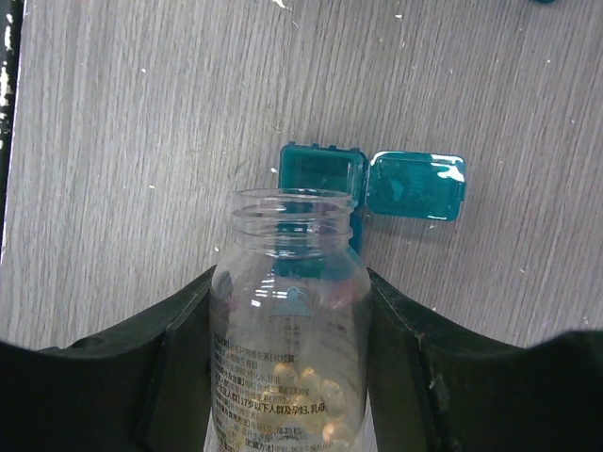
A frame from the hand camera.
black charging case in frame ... No
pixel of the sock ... Not found
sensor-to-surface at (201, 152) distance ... 18 cm
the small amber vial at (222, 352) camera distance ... Not in this picture
